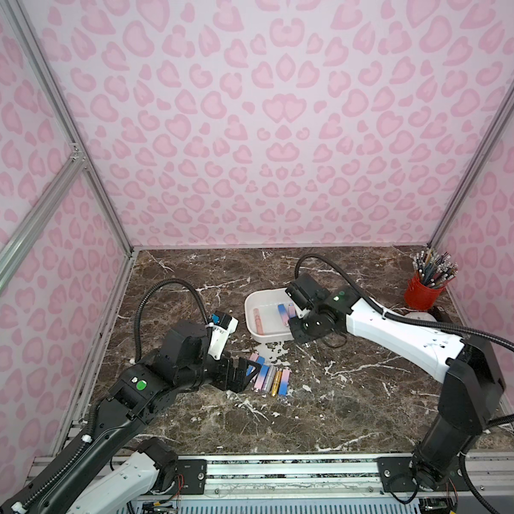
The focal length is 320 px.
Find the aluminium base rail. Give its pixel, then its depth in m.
(281, 479), 0.759 m
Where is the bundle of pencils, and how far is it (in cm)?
(436, 270), 92.6 cm
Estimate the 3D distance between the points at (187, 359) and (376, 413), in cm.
56.5
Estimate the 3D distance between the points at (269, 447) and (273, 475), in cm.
5.8
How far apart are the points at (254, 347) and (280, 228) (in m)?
0.474
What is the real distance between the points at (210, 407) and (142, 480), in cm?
27.4
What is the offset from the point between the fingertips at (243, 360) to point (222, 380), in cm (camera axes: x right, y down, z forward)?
-3.4, 1.0, -10.1
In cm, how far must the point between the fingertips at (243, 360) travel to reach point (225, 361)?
11.0
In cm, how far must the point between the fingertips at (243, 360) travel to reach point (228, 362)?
11.3
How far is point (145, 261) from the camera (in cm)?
120.4
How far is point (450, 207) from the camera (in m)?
1.121
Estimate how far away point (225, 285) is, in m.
1.124
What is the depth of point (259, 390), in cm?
87.7
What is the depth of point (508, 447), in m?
0.794
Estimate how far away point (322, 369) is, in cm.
92.4
